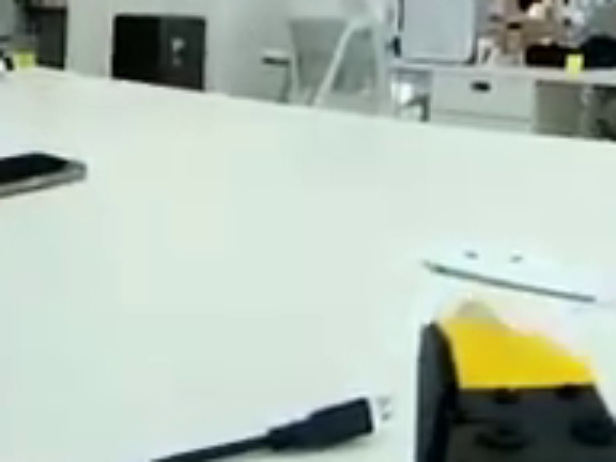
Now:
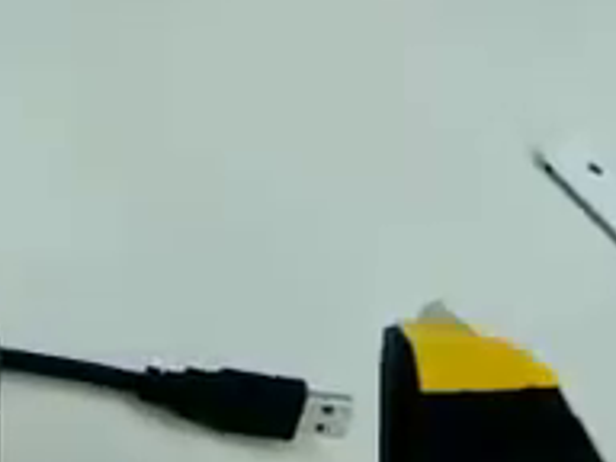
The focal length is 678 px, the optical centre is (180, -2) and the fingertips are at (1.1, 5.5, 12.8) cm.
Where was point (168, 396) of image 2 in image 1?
[289, 439]
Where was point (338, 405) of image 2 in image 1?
[386, 406]
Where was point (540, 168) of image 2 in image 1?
[430, 269]
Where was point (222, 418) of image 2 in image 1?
[327, 438]
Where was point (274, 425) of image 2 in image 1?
[359, 427]
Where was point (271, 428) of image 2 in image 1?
[358, 429]
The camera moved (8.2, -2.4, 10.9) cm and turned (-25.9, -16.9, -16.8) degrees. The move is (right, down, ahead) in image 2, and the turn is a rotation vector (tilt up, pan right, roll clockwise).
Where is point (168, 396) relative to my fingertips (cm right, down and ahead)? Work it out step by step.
Match in image 1: (289, 439)
Lens distortion: too large to triangulate
Depth ≈ 15.1 cm
Right of the camera ≈ -0.3 cm
Down from the camera ≈ 10.1 cm
Offset = (right, down, depth) - fingertips = (-0.3, 10.1, 15.1) - (1.1, 5.5, 12.8) = (-1.4, 4.6, 2.3) cm
Between the fingers? no
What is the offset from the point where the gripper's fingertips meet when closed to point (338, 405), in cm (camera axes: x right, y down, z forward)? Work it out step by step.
Match in image 1: (386, 406)
Lens distortion: too large to triangulate
Depth ≈ 15.7 cm
Right of the camera ≈ 4.3 cm
Down from the camera ≈ 11.1 cm
Offset = (right, down, depth) - fingertips = (4.3, 11.1, 15.7) - (1.1, 5.5, 12.8) = (3.2, 5.6, 2.9) cm
Between the fingers? no
